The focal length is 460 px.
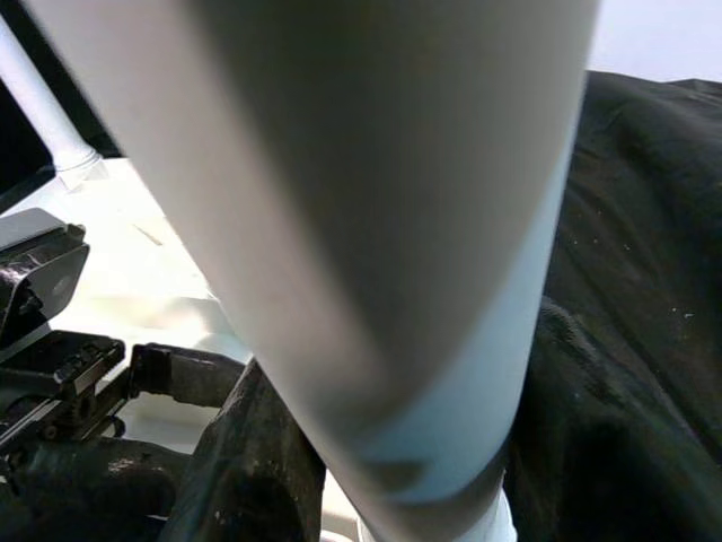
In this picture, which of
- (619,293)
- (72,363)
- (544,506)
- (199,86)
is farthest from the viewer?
(619,293)

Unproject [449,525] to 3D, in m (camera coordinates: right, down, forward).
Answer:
(0.013, 0.039, 0.069)

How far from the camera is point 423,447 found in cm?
5.7

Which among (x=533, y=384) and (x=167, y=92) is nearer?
(x=167, y=92)

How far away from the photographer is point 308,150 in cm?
4.2

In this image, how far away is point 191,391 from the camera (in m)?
0.209

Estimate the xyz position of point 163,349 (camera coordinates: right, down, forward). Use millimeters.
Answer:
(-92, 39, 213)

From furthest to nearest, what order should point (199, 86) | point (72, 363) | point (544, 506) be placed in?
1. point (72, 363)
2. point (544, 506)
3. point (199, 86)

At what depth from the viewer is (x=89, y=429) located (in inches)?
6.89

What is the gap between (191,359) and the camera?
21.0 cm

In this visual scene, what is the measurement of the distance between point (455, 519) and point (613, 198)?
1.126 ft

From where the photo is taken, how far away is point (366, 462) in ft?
0.198

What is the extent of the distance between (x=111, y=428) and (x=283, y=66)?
0.196 m

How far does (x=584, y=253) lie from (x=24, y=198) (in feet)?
1.530

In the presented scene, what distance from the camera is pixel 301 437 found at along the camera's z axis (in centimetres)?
6.3

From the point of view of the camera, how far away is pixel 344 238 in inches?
1.90

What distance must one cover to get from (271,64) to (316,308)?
2.7 cm

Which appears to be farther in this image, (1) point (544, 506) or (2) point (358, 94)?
(1) point (544, 506)

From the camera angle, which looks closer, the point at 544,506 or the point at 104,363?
the point at 544,506

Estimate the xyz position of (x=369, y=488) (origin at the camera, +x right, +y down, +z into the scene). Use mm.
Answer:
(1, 31, 64)

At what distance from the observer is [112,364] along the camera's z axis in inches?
7.25

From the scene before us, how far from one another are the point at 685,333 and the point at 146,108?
313 mm

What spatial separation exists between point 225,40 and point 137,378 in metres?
0.210
